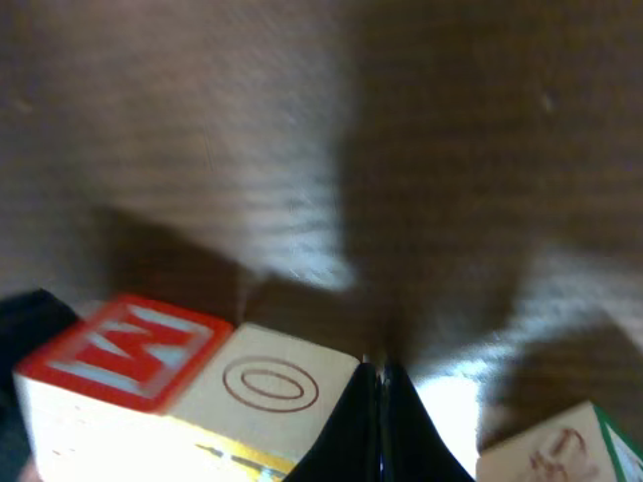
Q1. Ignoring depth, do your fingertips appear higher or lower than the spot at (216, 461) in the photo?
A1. The fingertips are higher in the photo.

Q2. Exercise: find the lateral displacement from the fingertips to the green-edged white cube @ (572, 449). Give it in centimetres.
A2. 3.9 cm to the right, more or less.

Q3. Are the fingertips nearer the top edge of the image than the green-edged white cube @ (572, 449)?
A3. Yes.

